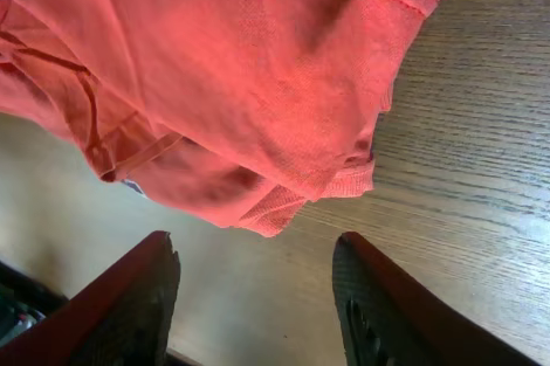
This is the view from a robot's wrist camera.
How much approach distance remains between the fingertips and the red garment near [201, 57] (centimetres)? 7
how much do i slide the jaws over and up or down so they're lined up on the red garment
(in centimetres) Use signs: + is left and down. [2, -5]
